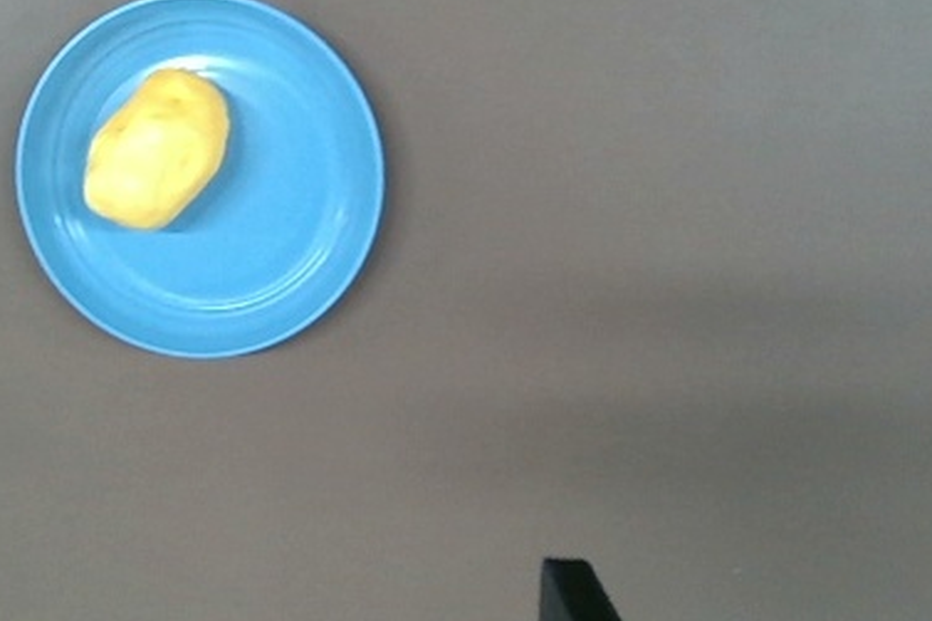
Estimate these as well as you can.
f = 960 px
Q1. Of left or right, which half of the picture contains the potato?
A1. left

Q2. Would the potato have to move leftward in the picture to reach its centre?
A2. no

